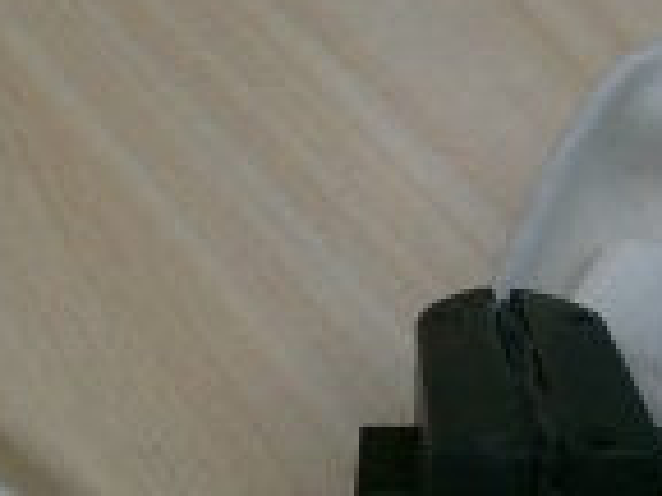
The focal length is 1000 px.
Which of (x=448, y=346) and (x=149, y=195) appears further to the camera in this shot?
(x=149, y=195)

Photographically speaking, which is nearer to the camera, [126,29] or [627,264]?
[627,264]

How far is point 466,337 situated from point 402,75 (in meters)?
0.061

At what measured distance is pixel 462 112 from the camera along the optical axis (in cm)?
13.5

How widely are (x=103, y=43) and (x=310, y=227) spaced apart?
4.1 cm

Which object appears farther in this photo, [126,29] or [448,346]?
[126,29]

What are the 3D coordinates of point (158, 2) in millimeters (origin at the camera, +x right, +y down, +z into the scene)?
(-24, -35, 147)

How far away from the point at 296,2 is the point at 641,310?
74 millimetres

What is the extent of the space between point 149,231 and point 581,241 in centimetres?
5.6

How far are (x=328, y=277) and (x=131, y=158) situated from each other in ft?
0.104

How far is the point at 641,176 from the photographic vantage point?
10.1cm

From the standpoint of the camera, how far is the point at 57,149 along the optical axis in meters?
0.136

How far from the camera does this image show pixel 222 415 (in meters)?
0.118

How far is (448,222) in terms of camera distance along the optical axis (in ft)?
0.420

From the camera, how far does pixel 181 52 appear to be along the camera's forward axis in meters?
0.142

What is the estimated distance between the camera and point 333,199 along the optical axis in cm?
13.0

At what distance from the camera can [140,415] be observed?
0.389 feet

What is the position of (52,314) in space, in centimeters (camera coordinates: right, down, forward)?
(-3.4, 0.8, 12.5)

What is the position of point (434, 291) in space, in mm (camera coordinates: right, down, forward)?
(13, 6, 124)

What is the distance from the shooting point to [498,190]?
13.0 centimetres
